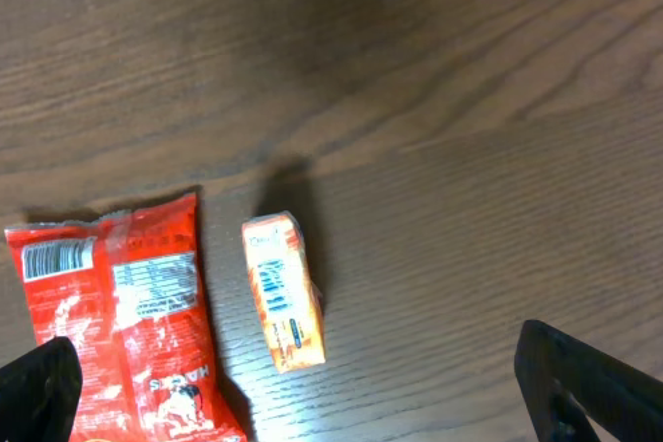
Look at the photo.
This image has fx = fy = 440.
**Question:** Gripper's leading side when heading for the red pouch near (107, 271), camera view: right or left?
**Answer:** left

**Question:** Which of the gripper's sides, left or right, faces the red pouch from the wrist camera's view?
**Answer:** left

